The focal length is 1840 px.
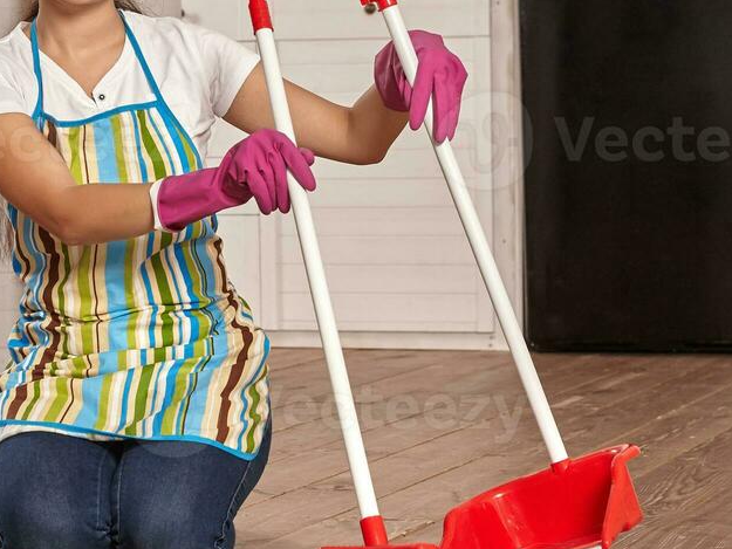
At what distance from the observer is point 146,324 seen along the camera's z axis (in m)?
2.28

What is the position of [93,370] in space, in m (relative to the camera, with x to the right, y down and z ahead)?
(-0.34, 0.12, 2.27)

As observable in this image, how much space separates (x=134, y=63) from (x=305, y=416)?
1.44m

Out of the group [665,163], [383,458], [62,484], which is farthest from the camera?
[665,163]

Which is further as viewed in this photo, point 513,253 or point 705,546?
point 513,253

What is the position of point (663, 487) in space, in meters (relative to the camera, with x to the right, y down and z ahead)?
(0.45, 0.32, 2.84)

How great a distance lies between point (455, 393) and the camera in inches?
159

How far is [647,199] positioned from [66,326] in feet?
8.81

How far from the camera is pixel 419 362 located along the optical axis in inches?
183

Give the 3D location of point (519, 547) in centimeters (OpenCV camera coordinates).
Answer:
(17, 31, 212)

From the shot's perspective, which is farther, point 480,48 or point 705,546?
point 480,48

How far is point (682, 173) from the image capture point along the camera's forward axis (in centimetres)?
470

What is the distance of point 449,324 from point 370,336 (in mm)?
221

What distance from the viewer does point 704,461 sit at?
3.07 metres

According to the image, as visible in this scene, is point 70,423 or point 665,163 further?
point 665,163

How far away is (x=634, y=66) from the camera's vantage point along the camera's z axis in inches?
185

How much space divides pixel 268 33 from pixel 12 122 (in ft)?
1.14

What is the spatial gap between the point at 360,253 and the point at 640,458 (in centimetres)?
194

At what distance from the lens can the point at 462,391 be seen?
407 centimetres

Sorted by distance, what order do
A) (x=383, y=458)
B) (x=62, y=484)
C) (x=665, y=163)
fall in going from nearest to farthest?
1. (x=62, y=484)
2. (x=383, y=458)
3. (x=665, y=163)

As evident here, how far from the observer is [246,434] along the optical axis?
229cm

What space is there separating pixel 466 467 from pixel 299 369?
146 centimetres

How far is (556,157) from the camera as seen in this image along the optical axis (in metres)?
4.79
